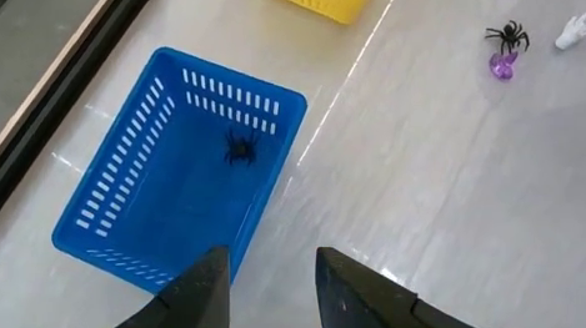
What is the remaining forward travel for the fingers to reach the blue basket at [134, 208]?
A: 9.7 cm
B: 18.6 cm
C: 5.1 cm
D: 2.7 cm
B

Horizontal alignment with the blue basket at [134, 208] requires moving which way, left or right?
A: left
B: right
A

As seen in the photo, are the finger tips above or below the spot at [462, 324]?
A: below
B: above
B

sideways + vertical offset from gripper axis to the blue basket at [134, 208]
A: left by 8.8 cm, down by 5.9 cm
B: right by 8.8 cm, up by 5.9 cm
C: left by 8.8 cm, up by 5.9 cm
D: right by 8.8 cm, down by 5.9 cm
A

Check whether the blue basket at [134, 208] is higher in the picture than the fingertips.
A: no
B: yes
B

